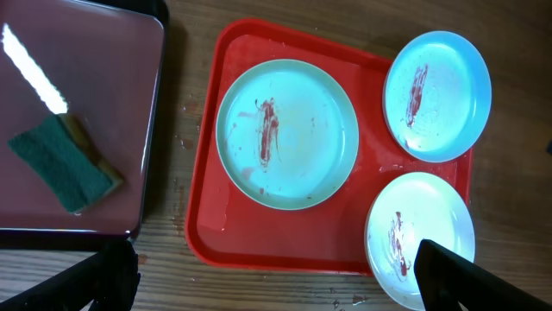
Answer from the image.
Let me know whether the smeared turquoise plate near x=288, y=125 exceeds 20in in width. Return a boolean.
false
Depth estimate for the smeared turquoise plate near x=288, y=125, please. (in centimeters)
36.2cm
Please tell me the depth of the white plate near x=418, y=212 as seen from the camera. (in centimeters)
41.6cm
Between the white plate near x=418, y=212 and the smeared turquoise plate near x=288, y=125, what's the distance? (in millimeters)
238mm
